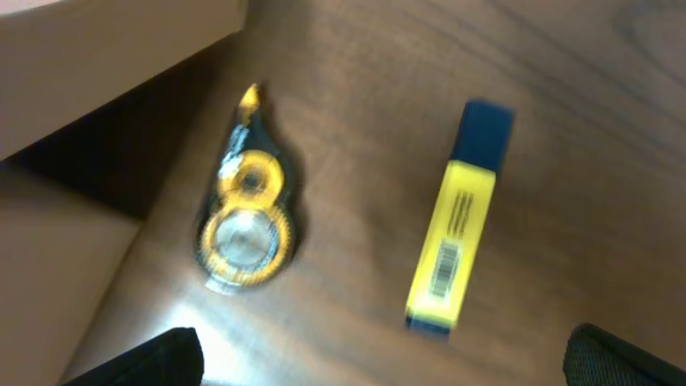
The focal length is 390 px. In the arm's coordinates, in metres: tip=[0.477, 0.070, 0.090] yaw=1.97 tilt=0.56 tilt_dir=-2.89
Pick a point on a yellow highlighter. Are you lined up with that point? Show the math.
Yellow highlighter: pixel (452, 239)
Going straight down, the gripper lands at: (361, 306)
Gap right in the picture: about 0.043 m
Gap up in the picture: about 0.034 m
Picture right, in the arm's axes = (cos(yaw), sin(yaw)) = (cos(1.97), sin(1.97)) = (-0.389, 0.921)
Picture up, in the arm's axes = (-sin(yaw), cos(yaw)) = (-0.921, -0.389)
Move = gap right * picture right + gap up * picture up = 0.043 * (-0.389, 0.921) + 0.034 * (-0.921, -0.389) = (-0.048, 0.026) m
Goal = tip + move = (0.477, 0.070) + (-0.048, 0.026) = (0.429, 0.096) m
Length of the move = sqrt((-0.048)^2 + 0.026^2) = 0.055 m
Lined up (within 0.02 m)? 0.055 >= 0.02, so no
